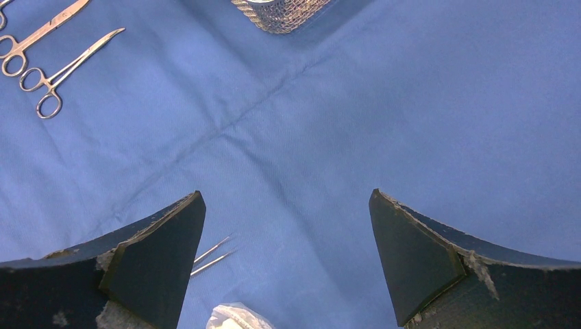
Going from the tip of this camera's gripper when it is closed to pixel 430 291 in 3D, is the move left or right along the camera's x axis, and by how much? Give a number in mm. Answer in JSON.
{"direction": "right", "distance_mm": 43}

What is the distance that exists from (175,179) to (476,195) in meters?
0.26

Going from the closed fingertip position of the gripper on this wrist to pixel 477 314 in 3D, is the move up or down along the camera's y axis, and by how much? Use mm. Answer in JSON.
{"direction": "down", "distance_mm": 16}

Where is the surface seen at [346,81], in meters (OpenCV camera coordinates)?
(0.052, -0.077, 0.271)

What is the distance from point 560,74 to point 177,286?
331 millimetres

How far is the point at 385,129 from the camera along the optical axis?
0.26 meters

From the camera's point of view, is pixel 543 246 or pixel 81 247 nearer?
pixel 81 247

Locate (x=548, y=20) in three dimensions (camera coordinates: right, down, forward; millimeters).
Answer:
(228, -128, 259)

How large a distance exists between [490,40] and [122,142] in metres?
0.35

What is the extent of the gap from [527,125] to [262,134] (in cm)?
22.7

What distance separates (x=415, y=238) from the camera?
0.314ft

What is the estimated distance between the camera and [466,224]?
0.793 feet

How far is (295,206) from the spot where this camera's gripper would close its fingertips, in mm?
112

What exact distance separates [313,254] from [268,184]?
71 mm

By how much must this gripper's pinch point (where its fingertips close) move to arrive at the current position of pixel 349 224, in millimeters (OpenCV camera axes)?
(53, 33, 103)

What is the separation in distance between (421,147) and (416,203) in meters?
0.05

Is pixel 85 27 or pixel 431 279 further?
pixel 85 27

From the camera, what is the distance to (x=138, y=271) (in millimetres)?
85

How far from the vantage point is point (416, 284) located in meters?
0.10

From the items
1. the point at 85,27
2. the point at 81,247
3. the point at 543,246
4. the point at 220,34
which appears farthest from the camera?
the point at 85,27

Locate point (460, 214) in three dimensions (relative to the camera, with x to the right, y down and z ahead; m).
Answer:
(0.141, 0.041, 0.243)

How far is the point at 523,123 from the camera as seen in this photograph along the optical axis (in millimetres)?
248

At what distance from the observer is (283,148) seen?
0.27m

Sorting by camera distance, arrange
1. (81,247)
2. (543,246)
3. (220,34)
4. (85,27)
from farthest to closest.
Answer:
(85,27), (220,34), (543,246), (81,247)

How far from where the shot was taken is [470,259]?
0.223ft

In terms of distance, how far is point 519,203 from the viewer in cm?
23.9

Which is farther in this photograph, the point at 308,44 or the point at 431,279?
the point at 308,44
